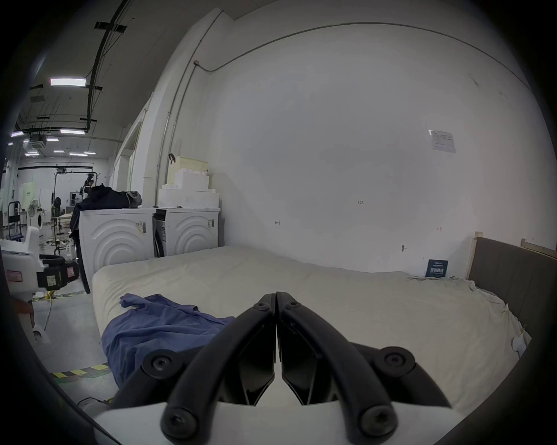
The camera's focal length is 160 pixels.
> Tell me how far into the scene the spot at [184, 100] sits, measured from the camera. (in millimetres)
1649 millimetres
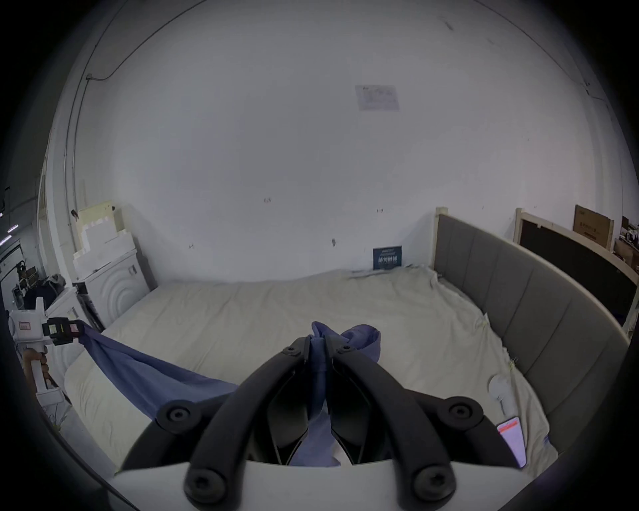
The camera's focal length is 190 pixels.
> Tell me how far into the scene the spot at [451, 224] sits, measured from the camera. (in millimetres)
753 millimetres
